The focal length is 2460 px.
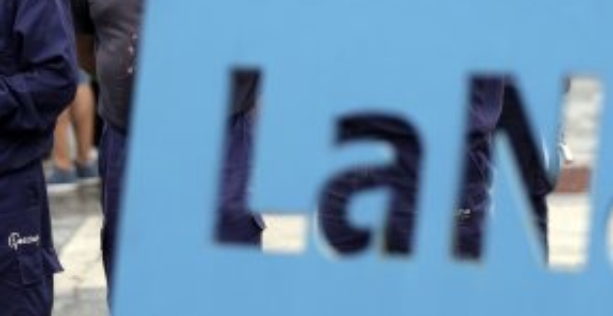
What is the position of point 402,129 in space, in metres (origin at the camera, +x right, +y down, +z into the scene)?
(0.17, -0.05, 4.26)

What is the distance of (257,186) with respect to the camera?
12.8 feet

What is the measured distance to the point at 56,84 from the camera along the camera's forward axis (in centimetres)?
643

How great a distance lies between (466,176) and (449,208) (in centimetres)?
215

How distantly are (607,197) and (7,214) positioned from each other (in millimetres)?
2935

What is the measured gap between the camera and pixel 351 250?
543 cm

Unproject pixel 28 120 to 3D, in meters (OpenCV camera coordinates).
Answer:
(-0.72, -0.10, 6.42)

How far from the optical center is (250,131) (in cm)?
626

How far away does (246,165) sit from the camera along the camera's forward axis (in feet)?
19.9

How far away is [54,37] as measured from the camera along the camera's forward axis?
21.2ft

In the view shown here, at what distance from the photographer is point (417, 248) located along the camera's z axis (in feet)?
12.6

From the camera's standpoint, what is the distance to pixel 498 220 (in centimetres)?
383

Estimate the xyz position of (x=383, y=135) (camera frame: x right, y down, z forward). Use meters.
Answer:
(0.14, -0.04, 4.33)

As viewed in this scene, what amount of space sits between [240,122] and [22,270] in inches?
28.8

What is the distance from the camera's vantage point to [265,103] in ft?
12.9

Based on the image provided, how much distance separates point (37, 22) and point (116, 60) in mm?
339

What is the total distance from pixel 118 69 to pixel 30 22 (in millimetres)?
364
